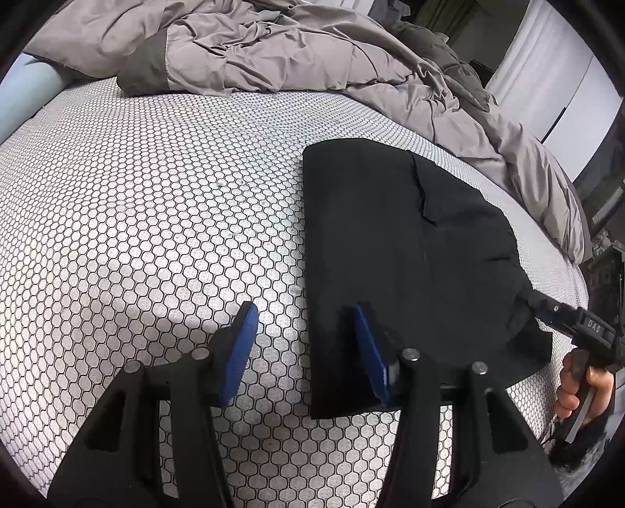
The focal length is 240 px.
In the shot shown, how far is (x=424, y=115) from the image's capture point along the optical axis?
51.2 centimetres

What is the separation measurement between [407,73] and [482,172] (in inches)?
14.21

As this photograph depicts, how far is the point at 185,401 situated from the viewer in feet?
0.178

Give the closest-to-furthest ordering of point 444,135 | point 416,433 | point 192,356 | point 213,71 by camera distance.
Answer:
point 416,433
point 192,356
point 213,71
point 444,135

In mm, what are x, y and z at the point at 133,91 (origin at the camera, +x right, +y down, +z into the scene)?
(-352, -316, 318)

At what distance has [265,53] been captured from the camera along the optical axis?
1.397 feet

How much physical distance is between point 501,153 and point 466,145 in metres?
0.147

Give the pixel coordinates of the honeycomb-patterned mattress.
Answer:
(136,215)

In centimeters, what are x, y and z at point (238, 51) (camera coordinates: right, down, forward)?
(-15.6, -44.5, 40.2)

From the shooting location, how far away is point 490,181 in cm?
55.6

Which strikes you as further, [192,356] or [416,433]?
[192,356]

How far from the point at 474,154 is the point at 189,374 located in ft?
2.436

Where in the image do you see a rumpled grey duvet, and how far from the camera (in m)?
(273, 51), 0.435 m

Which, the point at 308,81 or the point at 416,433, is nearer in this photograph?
the point at 416,433

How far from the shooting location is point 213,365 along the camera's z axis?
76 millimetres

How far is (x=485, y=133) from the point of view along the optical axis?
1.715 feet

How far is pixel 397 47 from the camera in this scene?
471 millimetres

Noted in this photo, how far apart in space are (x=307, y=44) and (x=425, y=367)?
665mm

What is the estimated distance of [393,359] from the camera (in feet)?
0.259
